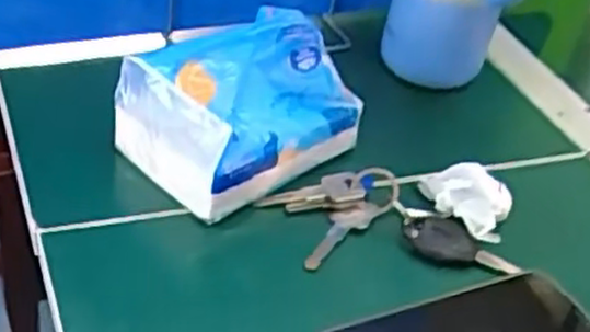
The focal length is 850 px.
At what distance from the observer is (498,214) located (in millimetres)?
558

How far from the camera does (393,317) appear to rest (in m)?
0.481

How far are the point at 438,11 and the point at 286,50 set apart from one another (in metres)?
0.140

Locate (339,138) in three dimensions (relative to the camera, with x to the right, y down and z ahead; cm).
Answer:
(2.9, -1.8, 58.2)

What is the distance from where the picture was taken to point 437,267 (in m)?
0.525

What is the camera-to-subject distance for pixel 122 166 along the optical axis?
0.569 m

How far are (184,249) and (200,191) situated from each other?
37 millimetres

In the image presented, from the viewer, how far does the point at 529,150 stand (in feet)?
2.118

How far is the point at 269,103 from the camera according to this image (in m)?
0.544

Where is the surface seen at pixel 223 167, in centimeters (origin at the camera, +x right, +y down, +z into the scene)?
(-4.2, 0.1, 50.2)

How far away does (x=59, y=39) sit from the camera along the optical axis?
65.1 centimetres

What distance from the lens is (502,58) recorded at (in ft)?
2.330

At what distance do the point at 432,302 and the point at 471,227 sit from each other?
0.235ft

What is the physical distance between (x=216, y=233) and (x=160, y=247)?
0.122 feet

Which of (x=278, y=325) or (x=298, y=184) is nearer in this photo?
(x=278, y=325)

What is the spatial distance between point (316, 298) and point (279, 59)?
159 mm

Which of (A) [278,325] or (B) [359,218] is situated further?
(B) [359,218]

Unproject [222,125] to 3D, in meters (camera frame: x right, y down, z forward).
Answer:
(-0.042, -0.023, 0.486)

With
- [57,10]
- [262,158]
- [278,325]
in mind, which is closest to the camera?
[278,325]

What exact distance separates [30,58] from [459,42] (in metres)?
0.326

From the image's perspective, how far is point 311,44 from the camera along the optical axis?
0.556 metres

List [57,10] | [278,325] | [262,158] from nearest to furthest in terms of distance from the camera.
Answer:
[278,325] < [262,158] < [57,10]
